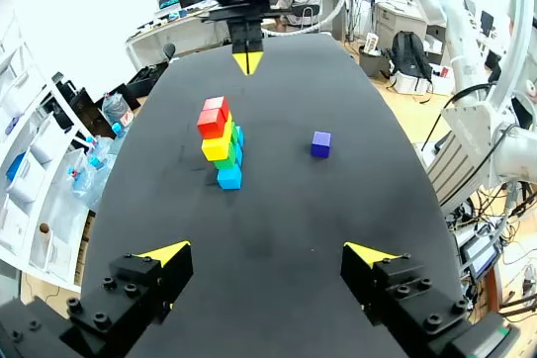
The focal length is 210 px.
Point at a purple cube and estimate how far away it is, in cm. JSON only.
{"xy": [320, 145], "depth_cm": 33.1}
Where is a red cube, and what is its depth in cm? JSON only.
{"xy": [211, 123], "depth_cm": 26.5}
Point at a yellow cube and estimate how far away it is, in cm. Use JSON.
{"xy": [215, 149], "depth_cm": 28.5}
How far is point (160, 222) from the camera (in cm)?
32.1
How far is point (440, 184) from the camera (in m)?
0.530
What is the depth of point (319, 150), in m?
0.342
